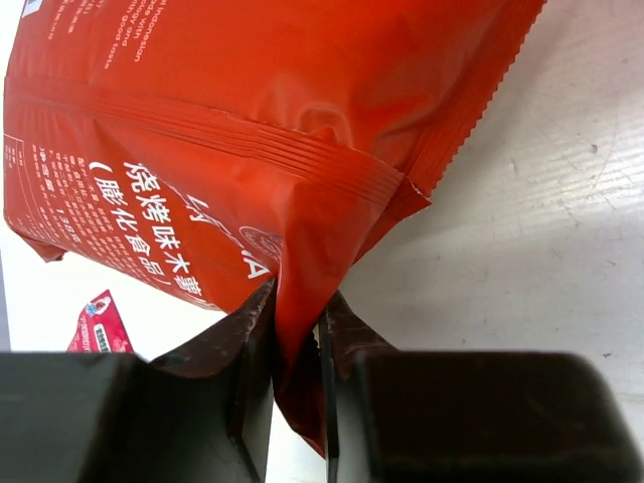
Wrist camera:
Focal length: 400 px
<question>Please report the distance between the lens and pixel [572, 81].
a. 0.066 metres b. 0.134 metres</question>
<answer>b</answer>
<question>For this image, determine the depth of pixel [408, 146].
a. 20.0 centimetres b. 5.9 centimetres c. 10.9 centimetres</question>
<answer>c</answer>
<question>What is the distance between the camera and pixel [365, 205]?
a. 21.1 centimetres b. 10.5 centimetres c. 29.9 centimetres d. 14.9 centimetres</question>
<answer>b</answer>
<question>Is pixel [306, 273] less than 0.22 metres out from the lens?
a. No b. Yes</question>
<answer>b</answer>
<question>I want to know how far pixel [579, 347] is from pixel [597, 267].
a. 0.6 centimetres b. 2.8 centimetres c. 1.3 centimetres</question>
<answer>b</answer>
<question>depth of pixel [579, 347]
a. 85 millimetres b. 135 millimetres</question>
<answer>b</answer>
